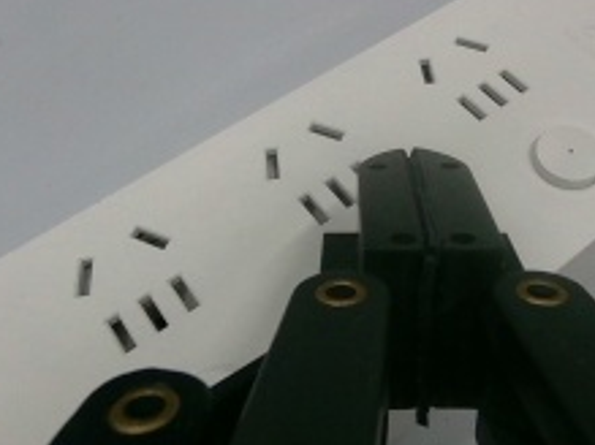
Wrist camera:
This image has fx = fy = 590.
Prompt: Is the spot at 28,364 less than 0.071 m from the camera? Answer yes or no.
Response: No.

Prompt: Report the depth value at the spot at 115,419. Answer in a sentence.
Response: I'd estimate 0.063 m.

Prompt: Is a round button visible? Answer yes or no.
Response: Yes.

